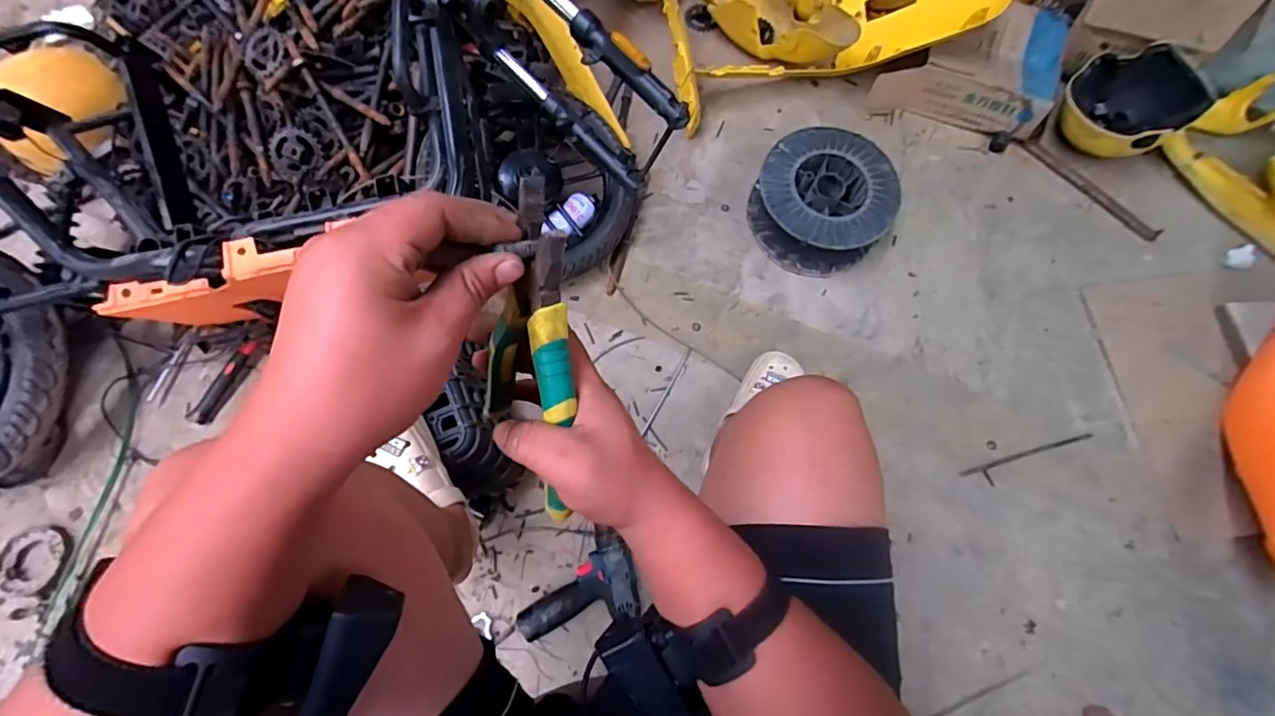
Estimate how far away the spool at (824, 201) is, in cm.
109.6
